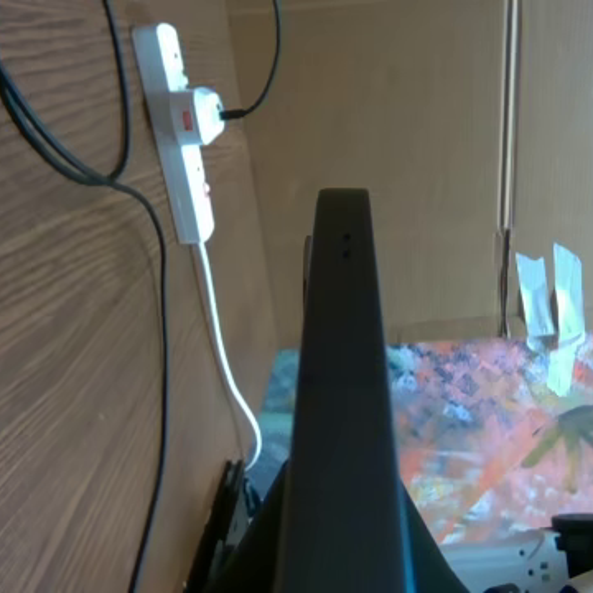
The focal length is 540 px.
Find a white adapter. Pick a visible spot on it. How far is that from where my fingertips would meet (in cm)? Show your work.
Where the fingertips would meet: at (343, 486), depth ≈ 9.5 cm
White adapter: at (185, 107), depth ≈ 48.1 cm
Ahead = object depth − fingertip depth = 48.1 − 9.5 = 38.6 cm
Right of the fingertips ≈ -14.7 cm
Down from the fingertips ≈ -20.5 cm
Distance = √(ahead² + right² + down²) = √(38.6² + (-14.7)² + (-20.5)²) = 46.1 cm
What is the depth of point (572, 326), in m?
1.052
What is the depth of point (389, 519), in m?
0.060
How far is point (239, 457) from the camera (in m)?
0.720
